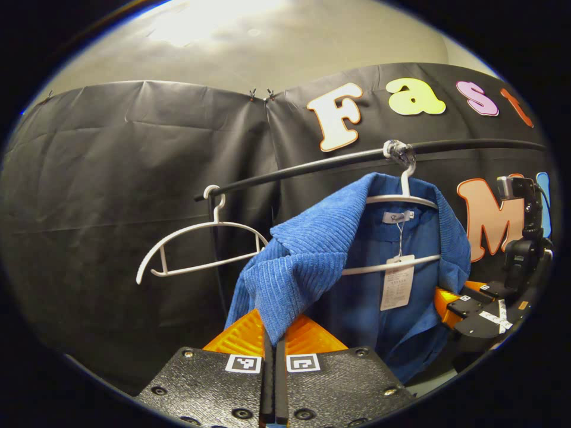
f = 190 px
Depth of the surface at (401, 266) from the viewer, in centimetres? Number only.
19.6
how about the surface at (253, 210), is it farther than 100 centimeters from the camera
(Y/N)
N
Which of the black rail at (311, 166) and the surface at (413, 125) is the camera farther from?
surface at (413, 125)
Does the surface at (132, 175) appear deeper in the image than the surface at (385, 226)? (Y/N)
Y
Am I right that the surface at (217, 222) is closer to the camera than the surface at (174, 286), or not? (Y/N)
Y
